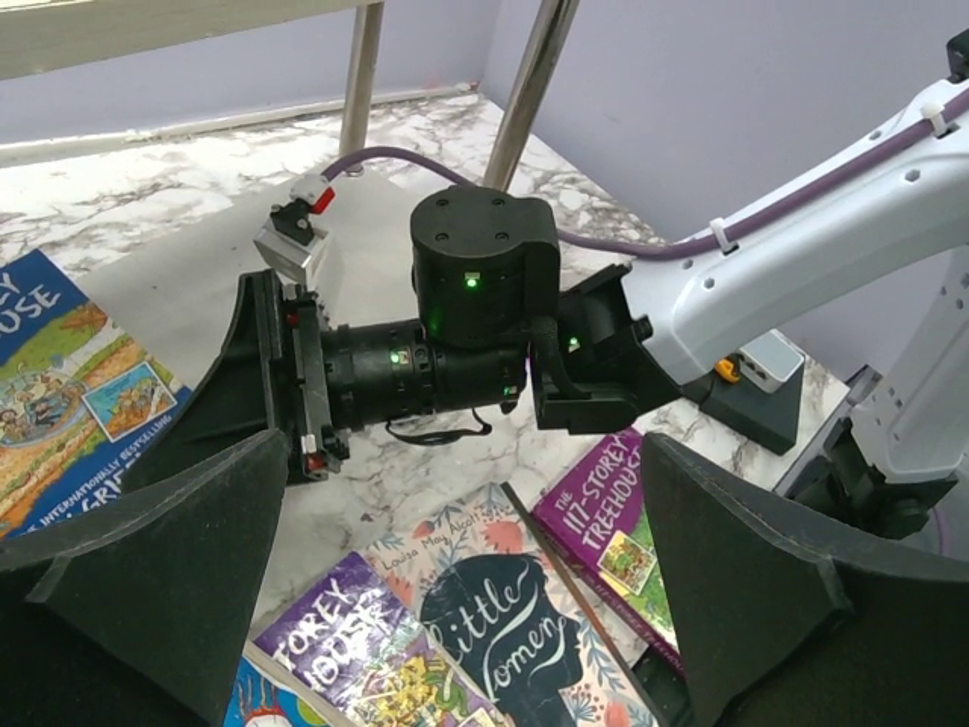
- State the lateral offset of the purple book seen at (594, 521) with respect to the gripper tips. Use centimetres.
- Around 9.1 cm right.
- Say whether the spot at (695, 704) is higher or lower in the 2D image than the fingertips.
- In the 2D image, the spot at (695, 704) appears lower than the fingertips.
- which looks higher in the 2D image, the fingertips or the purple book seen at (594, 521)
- In the 2D image, the fingertips appear higher than the purple book seen at (594, 521).
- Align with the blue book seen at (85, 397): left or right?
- It's left for the blue book seen at (85, 397).
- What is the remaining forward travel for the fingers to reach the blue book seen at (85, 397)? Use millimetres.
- 124 mm more.
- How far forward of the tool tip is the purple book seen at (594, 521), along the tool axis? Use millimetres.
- Something like 132 mm.
